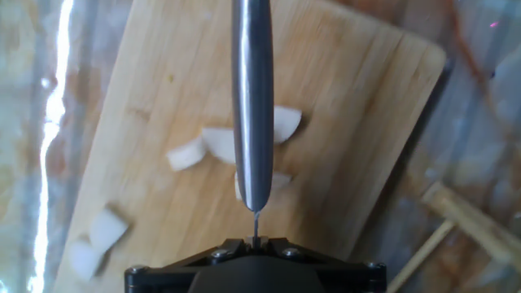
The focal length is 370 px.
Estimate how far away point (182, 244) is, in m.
0.318
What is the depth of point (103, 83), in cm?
31.1
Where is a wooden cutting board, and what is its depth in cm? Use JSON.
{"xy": [359, 69], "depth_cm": 28.0}
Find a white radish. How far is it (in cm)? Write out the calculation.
Pixel: (185, 155)
Endpoints: (170, 163), (205, 146)
Size in the image = √((205 - 170)² + (163 - 146)²) = 39 px
Real size ≈ 3.1 cm
Distance from the camera = focal length × real size / size in the image = 370 × 3.1 / 39 = 29.4 cm
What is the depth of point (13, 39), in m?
0.308
